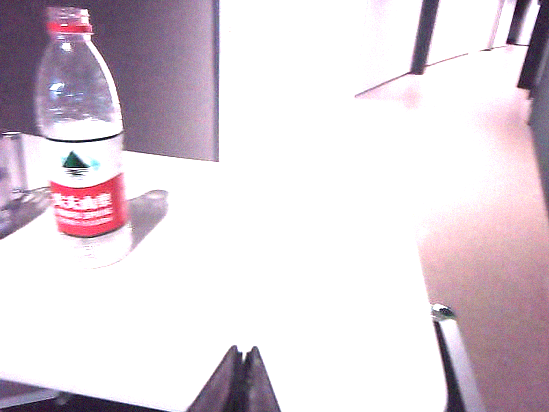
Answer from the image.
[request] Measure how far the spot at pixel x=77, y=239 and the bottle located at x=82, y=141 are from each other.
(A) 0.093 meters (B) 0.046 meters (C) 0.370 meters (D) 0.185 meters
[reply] A
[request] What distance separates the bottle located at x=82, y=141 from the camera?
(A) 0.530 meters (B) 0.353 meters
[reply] B
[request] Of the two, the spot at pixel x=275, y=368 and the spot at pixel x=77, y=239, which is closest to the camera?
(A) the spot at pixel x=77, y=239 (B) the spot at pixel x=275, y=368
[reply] B
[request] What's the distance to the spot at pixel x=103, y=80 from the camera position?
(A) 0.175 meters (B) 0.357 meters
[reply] B
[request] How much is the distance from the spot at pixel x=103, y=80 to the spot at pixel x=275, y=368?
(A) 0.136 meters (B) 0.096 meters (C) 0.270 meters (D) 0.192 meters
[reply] C
